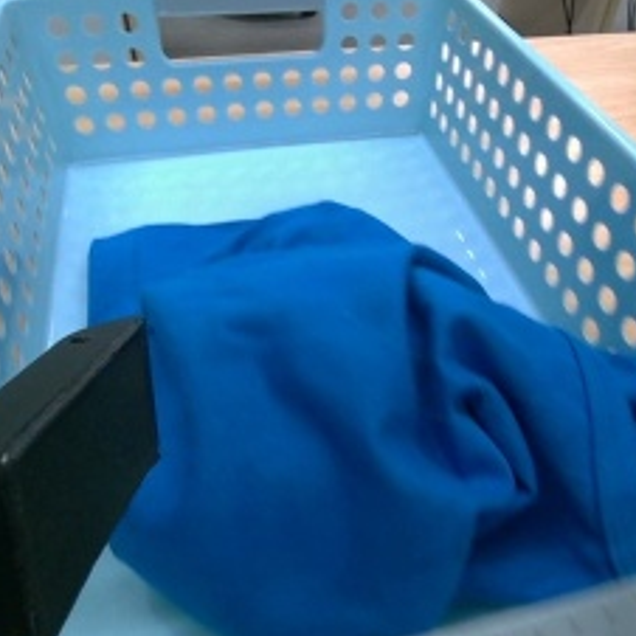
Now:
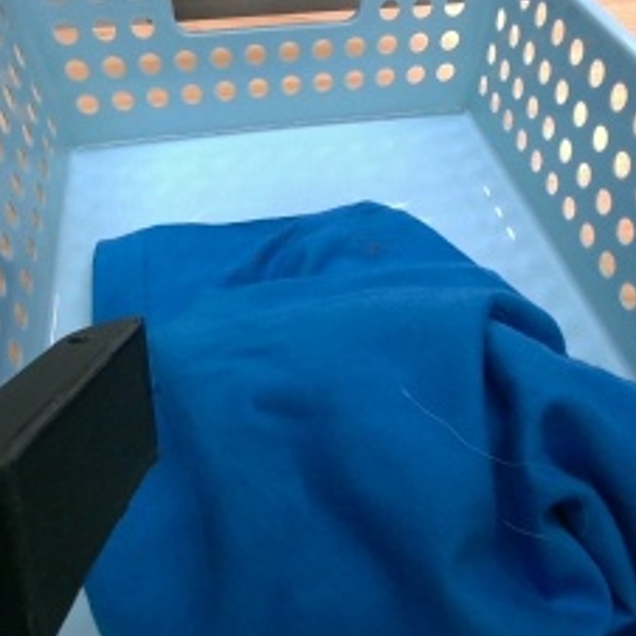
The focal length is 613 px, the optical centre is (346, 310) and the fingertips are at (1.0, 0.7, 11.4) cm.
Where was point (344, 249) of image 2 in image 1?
[307, 236]
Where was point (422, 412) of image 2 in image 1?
[360, 332]
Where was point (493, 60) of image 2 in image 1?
[441, 87]
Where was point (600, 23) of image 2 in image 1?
[521, 52]
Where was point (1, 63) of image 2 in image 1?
[12, 87]
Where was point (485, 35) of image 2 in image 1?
[433, 65]
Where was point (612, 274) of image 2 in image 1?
[538, 257]
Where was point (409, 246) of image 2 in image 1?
[360, 232]
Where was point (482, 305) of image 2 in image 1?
[408, 256]
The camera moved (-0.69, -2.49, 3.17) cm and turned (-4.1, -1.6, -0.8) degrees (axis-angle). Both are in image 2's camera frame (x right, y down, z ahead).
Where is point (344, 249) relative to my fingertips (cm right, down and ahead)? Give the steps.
In image 1: (307, 236)
Lens distortion: small
Without the rotation = (307, 236) rotated by (4.1, 1.6, 0.8) degrees = (325, 191)
Disparity in y = 191 - 249 = -58 px
Pixels from centre = 191 - 310 = -119 px
Depth = (focal length * move down - pixels from centre * move ahead) / disparity = (613 * (-2.49) - (-119) * 3.17) / (-58) = (-1526.37 - (-377.23)) / (-58) = -1149.14 / (-58) = 19.8 cm
Right of the camera = (x - centre x) * depth / focal length = (344 - 346) * 19.8 / 613 = -0.1 cm
Down from the camera = (y - centre y) * depth / focal length = (249 - 310) * 19.8 / 613 = -2.0 cm
From the fingertips = (right, down, depth) - fingertips = (-0.1, -2.0, 19.8) - (1.0, 0.7, 11.4) = (-1.1, -2.7, 8.4) cm
If I closed now, would that point be between the fingertips? no
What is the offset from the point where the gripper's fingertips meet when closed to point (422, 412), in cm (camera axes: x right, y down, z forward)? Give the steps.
In image 1: (360, 332)
Lens distortion: small
Without the rotation = (360, 332) rotated by (4.1, 1.6, 0.8) degrees = (377, 288)
Disparity in y = 288 - 412 = -124 px
Pixels from centre = 288 - 310 = -22 px
Depth = (focal length * move down - pixels from centre * move ahead) / disparity = (613 * (-2.49) - (-22) * 3.17) / (-124) = (-1526.37 - (-69.74)) / (-124) = -1456.63 / (-124) = 11.7 cm
Right of the camera = (x - centre x) * depth / focal length = (422 - 346) * 11.7 / 613 = 1.5 cm
Down from the camera = (y - centre y) * depth / focal length = (412 - 310) * 11.7 / 613 = 1.9 cm
From the fingertips = (right, down, depth) - fingertips = (1.5, 1.9, 11.7) - (1.0, 0.7, 11.4) = (0.5, 1.2, 0.3) cm
If I closed now, would that point be between the fingertips? maybe
